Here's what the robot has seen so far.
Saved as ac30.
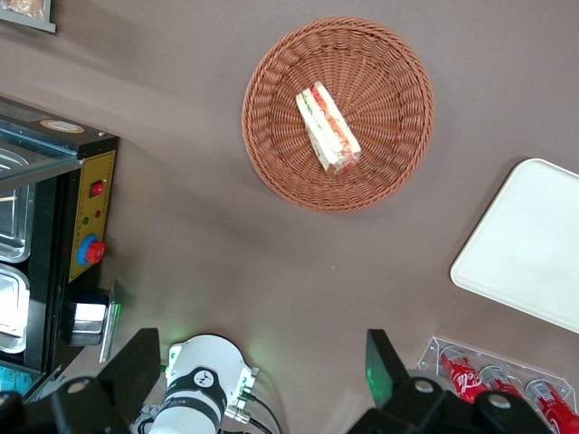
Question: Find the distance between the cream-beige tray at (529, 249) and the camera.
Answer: 26 in

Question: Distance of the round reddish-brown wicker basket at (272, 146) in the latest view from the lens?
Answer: 23 in

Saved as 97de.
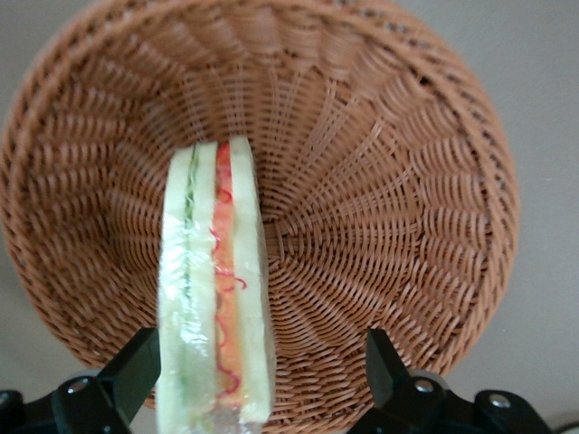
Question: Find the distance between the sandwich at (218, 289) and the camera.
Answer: 7 in

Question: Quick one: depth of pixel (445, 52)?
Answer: 6 in

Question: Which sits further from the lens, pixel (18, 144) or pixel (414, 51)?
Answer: Pixel (18, 144)

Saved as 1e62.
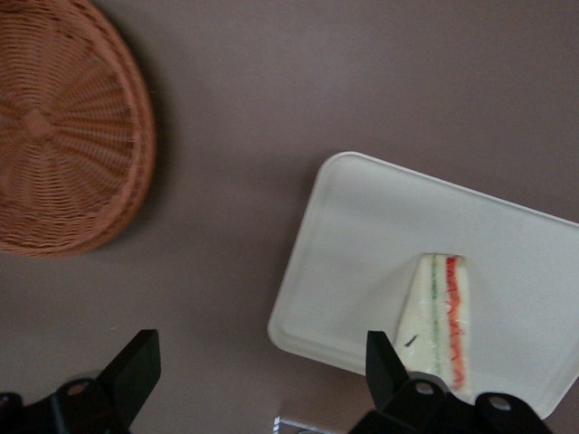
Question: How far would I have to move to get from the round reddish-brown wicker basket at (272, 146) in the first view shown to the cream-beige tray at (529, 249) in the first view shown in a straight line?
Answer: 20 in

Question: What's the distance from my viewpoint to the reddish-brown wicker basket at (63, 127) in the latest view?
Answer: 15 in

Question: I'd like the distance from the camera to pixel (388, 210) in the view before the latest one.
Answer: 9 in

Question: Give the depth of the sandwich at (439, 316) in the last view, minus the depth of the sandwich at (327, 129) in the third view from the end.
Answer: -5 in

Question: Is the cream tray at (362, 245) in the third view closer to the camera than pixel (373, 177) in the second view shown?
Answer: No

